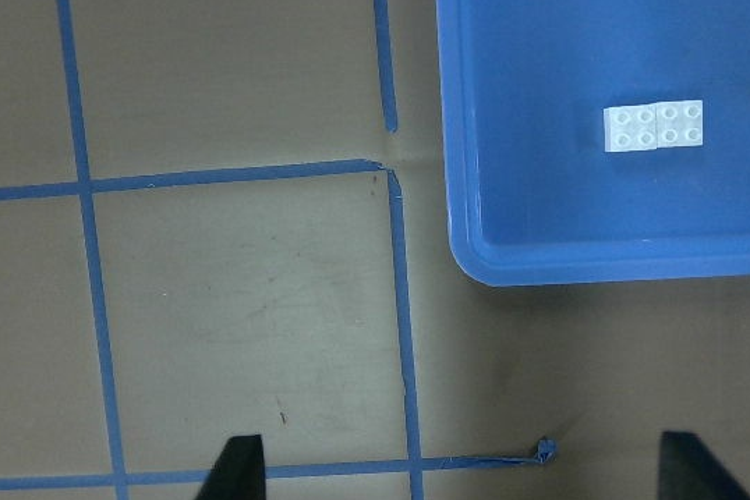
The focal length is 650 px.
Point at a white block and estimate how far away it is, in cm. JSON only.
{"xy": [679, 119], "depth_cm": 45.8}
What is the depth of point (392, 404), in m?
0.509
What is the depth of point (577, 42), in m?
0.474
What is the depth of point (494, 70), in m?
0.479
